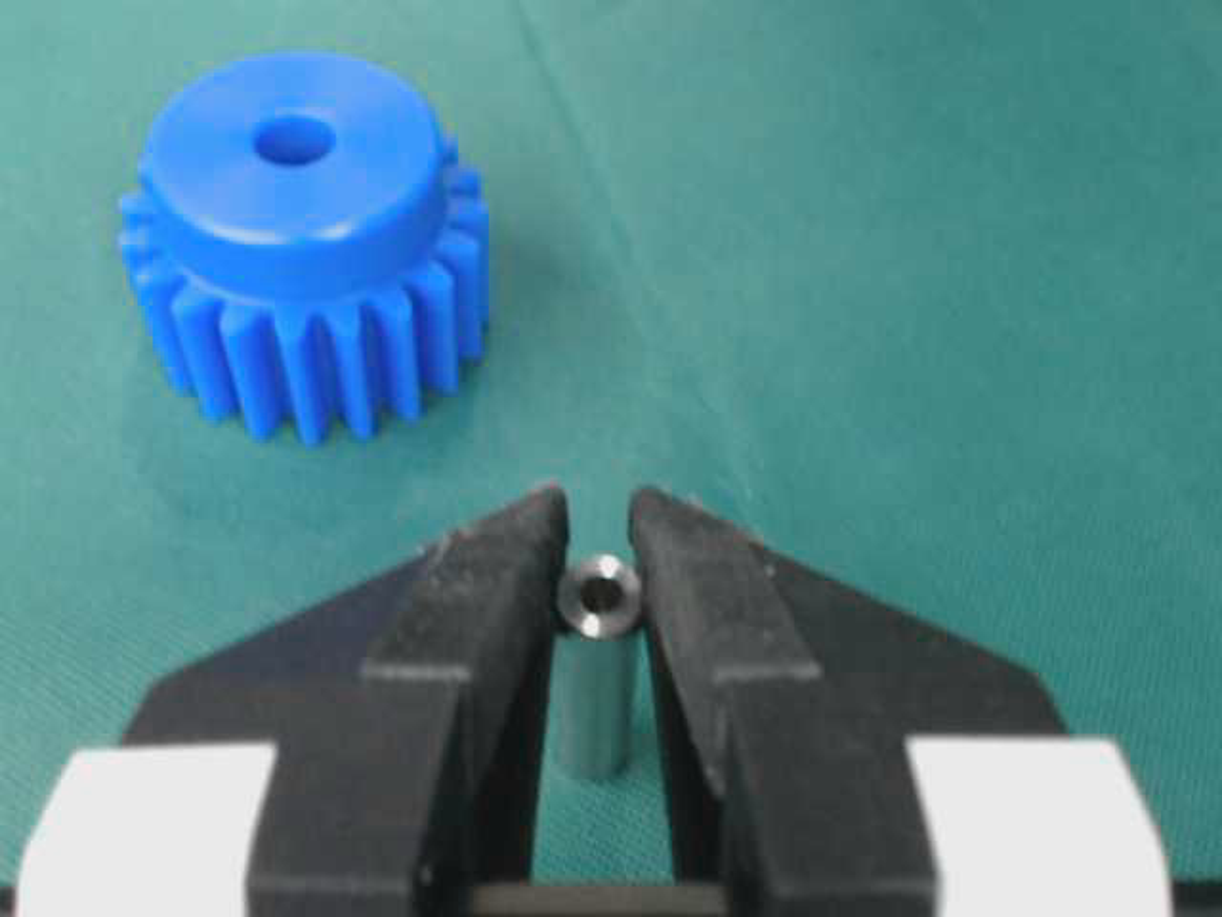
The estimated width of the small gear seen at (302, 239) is 6.3 centimetres.
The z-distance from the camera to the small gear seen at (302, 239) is 19.9 centimetres.
